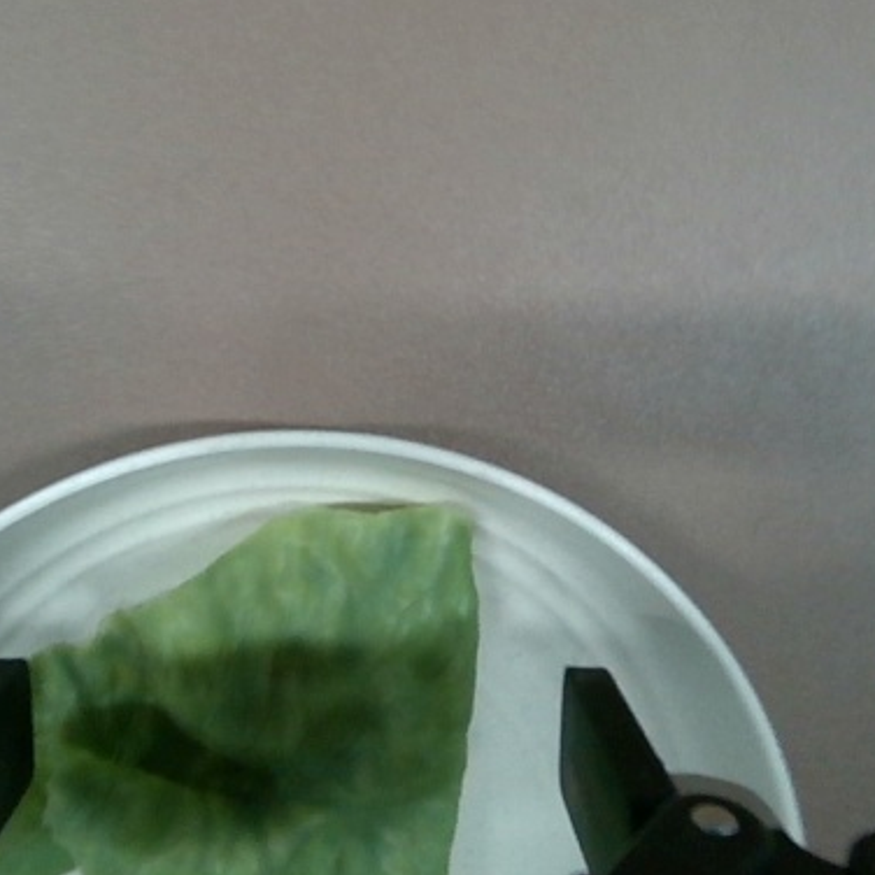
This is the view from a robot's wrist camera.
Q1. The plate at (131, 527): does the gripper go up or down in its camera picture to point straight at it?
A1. up

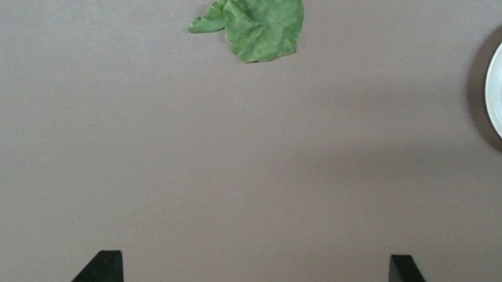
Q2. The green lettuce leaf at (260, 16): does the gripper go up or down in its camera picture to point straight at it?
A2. up

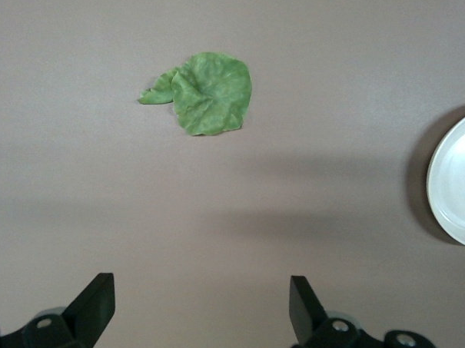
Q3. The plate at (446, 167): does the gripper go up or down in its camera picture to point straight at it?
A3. up

